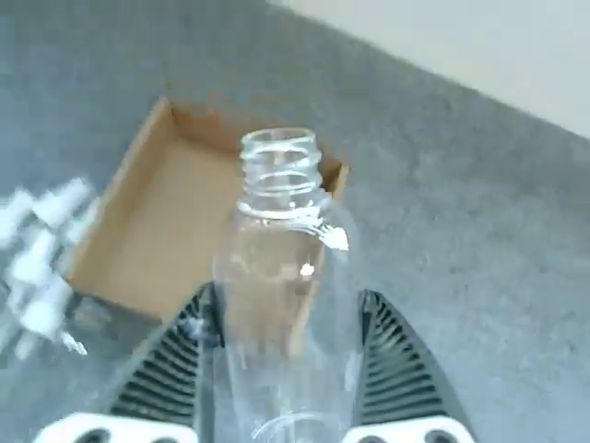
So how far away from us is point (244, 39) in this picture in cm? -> 40.7 centimeters
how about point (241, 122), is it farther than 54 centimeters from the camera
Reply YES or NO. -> NO
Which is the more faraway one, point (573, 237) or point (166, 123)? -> Point (573, 237)
